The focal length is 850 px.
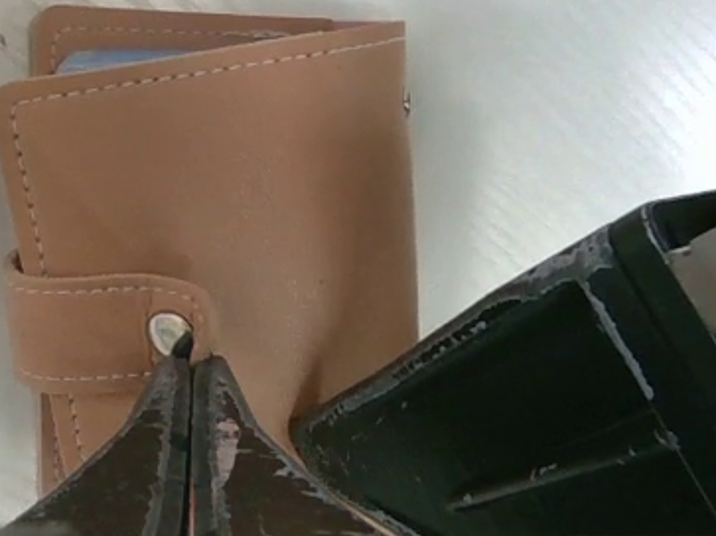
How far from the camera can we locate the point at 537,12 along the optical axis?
0.192 meters

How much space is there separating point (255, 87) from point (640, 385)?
0.076 m

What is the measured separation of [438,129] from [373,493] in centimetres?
7.9

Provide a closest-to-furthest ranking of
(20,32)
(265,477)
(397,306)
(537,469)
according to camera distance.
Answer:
1. (265,477)
2. (537,469)
3. (20,32)
4. (397,306)

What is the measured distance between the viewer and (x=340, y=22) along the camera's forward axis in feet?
0.543

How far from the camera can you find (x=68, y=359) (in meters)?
0.141

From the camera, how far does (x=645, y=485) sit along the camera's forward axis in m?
0.108

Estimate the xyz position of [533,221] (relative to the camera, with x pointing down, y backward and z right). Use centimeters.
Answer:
(-1.0, -20.2, 3.8)

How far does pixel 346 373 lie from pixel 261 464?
0.228ft

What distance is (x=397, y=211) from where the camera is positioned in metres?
0.166

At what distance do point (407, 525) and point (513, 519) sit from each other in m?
0.024

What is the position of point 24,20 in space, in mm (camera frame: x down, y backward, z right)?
(-45, -147, -61)

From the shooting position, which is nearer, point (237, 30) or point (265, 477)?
point (265, 477)

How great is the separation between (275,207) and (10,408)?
0.219 feet

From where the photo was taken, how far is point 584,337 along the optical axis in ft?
0.362

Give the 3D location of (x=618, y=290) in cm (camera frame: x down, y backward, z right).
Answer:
(0.3, -10.3, 2.9)

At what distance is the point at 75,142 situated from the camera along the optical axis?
133 mm

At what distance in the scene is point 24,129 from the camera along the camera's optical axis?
0.130m

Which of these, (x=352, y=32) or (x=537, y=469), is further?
(x=352, y=32)

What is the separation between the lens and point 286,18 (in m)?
0.160

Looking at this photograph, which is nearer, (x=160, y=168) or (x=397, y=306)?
(x=160, y=168)

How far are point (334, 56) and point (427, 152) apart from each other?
43 mm

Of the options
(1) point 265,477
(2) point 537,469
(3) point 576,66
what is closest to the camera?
(1) point 265,477
